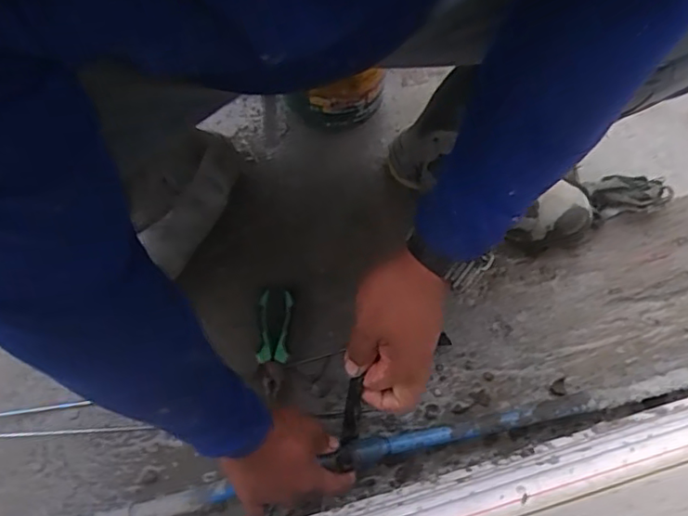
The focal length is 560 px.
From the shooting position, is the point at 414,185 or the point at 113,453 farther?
the point at 414,185

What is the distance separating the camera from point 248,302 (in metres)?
0.743

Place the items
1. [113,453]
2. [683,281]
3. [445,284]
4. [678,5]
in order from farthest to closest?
[683,281]
[113,453]
[445,284]
[678,5]

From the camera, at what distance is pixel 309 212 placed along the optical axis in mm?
792

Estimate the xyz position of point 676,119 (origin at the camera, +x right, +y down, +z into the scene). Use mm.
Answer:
(520, -217, 877)

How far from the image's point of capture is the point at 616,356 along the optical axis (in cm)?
74.2

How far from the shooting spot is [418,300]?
0.433 meters

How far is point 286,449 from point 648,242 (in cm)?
59.2

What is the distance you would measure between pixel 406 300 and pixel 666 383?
1.499 feet

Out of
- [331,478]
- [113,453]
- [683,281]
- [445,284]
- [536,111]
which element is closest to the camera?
[536,111]

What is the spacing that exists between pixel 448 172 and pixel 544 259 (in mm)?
411

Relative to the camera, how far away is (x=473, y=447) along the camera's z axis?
71.0 centimetres

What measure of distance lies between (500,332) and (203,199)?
0.423 metres

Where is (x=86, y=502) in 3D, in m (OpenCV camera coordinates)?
(-0.307, 0.292, 0.670)

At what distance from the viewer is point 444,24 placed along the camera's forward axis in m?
0.449

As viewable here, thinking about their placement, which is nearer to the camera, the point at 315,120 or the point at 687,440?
the point at 687,440

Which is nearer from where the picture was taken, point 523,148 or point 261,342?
point 523,148

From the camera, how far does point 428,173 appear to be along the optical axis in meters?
0.737

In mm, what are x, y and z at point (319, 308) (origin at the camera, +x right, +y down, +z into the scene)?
(-32, 66, 737)

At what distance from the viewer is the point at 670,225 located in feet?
2.668

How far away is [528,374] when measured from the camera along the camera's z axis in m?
0.733

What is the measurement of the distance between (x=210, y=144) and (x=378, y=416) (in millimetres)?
398

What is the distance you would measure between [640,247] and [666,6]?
579mm
